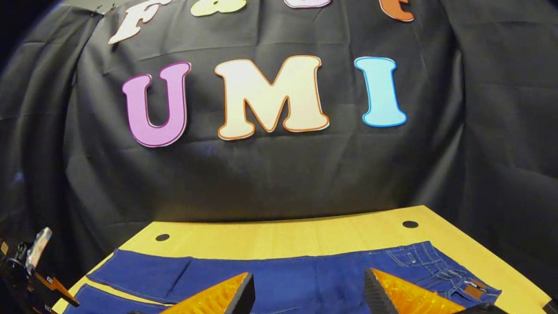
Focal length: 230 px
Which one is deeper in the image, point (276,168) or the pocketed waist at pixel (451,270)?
Point (276,168).

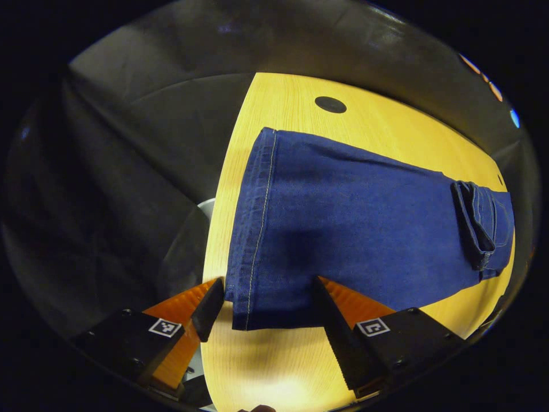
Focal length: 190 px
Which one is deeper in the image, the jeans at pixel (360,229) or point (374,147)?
Point (374,147).

